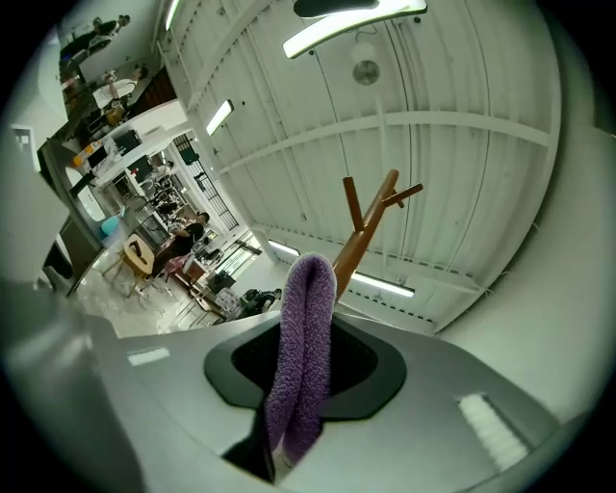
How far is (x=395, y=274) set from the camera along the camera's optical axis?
90.45 inches

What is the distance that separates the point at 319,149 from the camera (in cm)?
163.3

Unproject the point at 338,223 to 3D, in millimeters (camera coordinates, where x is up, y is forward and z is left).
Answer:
(284, 2352, -494)

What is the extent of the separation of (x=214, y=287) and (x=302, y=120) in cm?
515.7

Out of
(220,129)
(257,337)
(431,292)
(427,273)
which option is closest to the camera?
(257,337)

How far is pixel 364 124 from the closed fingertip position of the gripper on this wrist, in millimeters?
1450

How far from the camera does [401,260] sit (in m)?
1.980

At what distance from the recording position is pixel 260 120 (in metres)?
1.761

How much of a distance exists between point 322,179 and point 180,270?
393.1cm

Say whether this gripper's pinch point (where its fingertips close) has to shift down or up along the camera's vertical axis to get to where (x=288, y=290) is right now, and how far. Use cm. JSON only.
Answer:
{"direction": "up", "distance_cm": 2.2}

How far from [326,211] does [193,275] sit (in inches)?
145.12

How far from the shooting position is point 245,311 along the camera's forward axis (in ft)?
7.729

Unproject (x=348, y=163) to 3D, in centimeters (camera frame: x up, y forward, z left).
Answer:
(91.0, 155.0, -47.4)

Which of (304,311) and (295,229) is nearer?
(304,311)

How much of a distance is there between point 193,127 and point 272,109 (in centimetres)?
252.0

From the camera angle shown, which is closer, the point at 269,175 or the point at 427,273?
the point at 427,273

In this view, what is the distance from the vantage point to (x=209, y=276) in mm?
4512

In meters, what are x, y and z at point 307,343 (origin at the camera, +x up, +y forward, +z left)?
(-0.058, 0.072, 0.000)

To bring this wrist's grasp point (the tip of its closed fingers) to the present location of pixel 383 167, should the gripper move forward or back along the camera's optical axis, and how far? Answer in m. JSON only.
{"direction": "forward", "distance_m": 1.135}

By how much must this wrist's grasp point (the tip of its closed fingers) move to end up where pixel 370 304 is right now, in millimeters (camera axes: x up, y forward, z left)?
(-1578, 3284, -1590)

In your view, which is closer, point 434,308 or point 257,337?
point 257,337

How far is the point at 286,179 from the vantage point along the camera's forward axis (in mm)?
2357

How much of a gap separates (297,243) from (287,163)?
184.5 centimetres

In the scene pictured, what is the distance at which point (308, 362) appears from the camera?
0.066 meters

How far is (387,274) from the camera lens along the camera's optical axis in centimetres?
242.3

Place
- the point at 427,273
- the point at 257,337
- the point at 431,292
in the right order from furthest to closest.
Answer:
the point at 431,292, the point at 427,273, the point at 257,337

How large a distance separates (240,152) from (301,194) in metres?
1.657
